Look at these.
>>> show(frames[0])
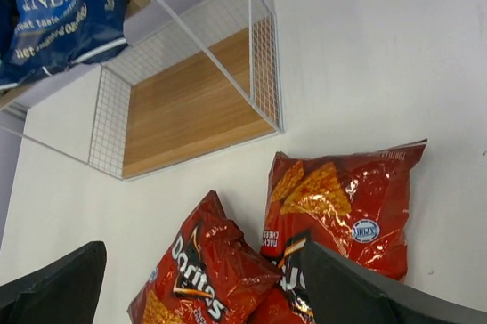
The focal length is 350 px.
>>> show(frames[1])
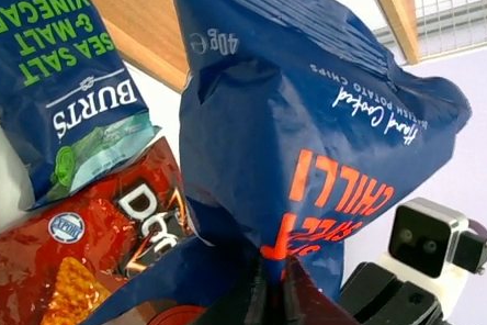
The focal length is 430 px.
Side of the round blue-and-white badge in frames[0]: right.
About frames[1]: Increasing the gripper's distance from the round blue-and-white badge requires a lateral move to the right.
